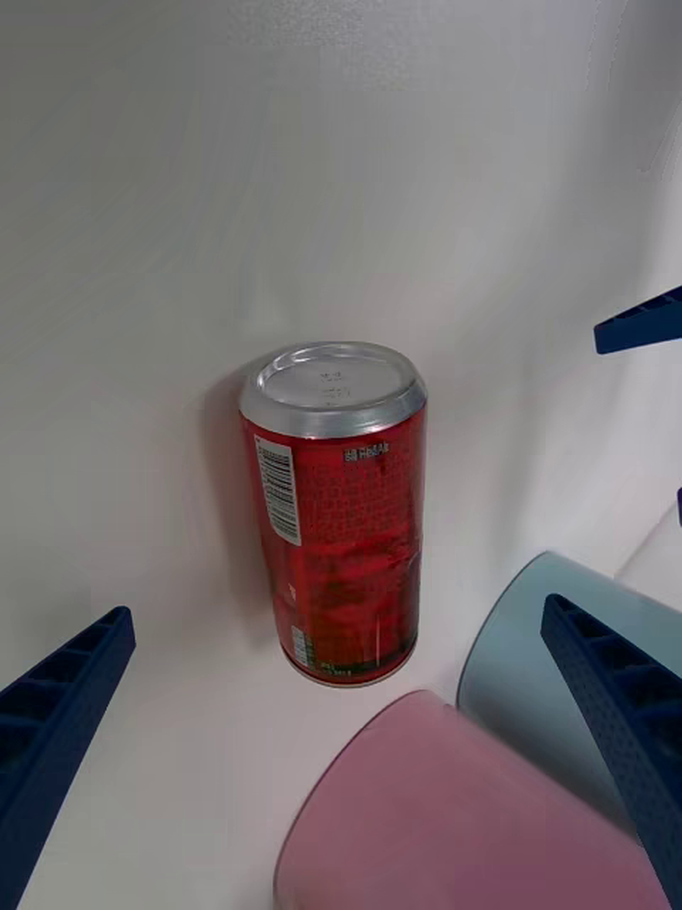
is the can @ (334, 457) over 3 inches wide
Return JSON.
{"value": false}

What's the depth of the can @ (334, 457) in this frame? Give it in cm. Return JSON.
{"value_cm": 13.6}

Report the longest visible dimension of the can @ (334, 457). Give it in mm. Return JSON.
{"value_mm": 109}

